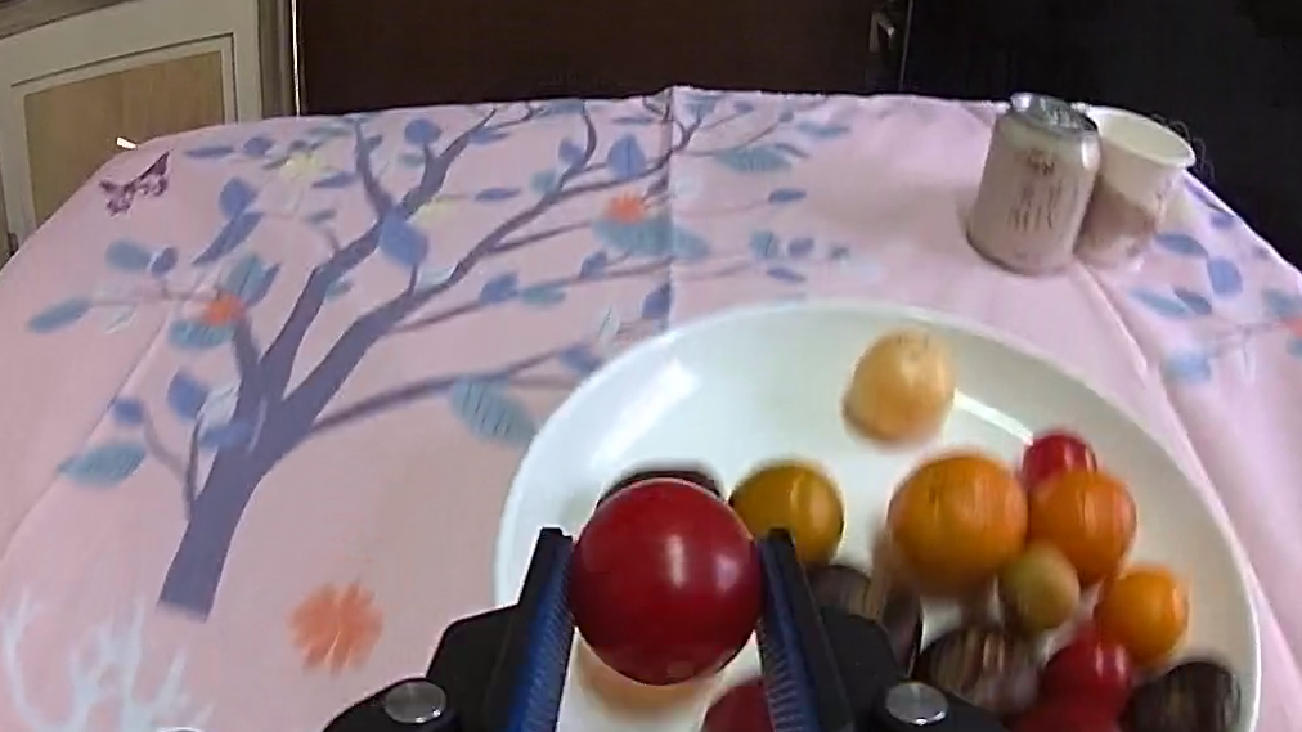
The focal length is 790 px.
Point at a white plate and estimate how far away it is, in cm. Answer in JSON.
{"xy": [751, 402], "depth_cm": 30.8}
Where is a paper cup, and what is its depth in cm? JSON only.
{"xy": [1131, 183], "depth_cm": 39.2}
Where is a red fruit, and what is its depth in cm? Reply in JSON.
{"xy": [664, 597], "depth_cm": 10.7}
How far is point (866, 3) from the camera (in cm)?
104.5
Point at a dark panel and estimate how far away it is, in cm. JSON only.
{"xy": [1125, 54], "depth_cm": 99.6}
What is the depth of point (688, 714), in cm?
21.3
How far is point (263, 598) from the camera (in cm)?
24.0
